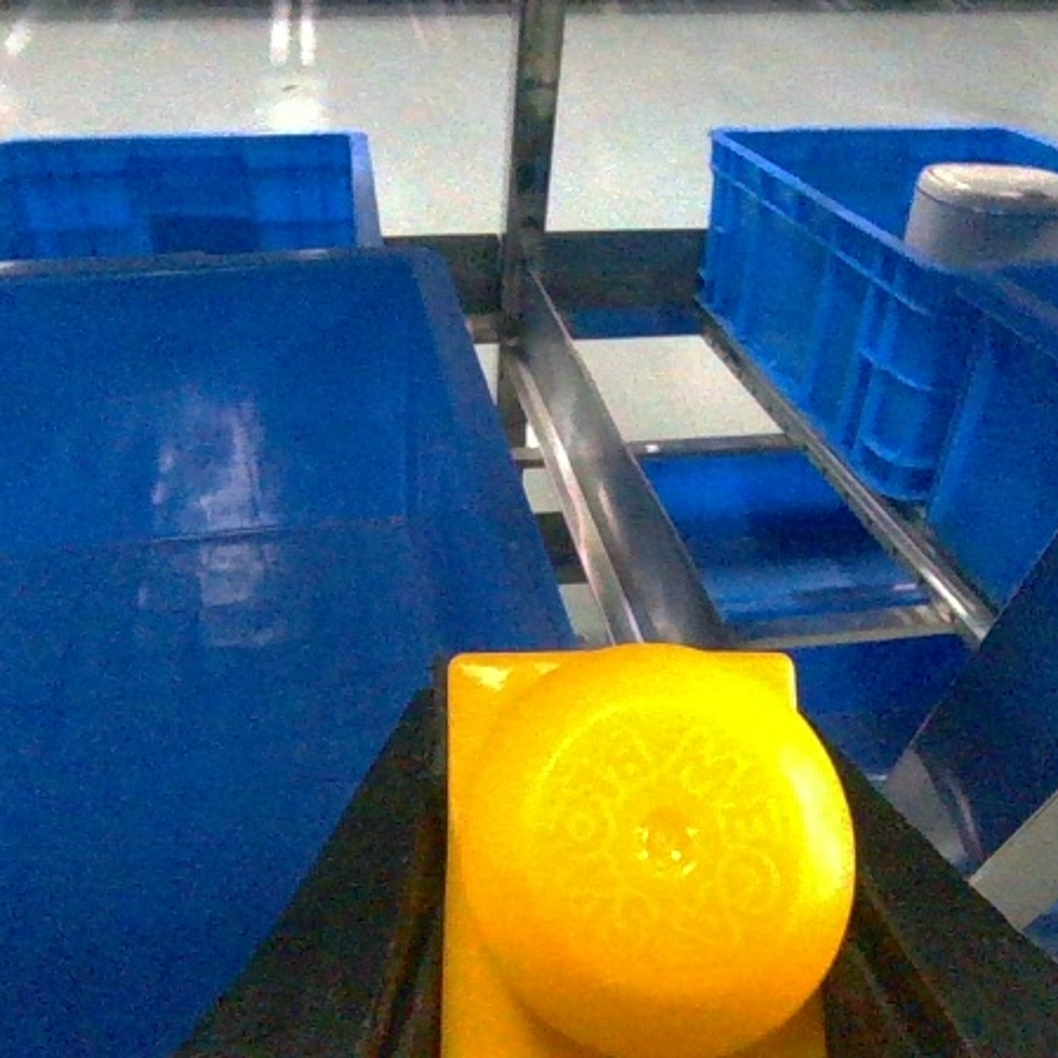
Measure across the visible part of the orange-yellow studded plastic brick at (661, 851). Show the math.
Actual size: about 2.8 cm
Edges: (448, 851), (851, 851)
Size in pixels = 851 - 448 = 403 px
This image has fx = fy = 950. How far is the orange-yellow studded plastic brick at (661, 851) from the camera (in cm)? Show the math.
Distance = focal length * actual size / size in pixels = 950 * 2.8 / 403 = 6.6 cm
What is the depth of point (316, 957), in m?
0.063
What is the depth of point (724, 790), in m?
0.064
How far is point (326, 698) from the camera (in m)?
0.472
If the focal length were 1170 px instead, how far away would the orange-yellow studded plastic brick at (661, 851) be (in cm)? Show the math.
Distance = focal length * actual size / size in pixels = 1170 * 2.8 / 403 = 8.1 cm
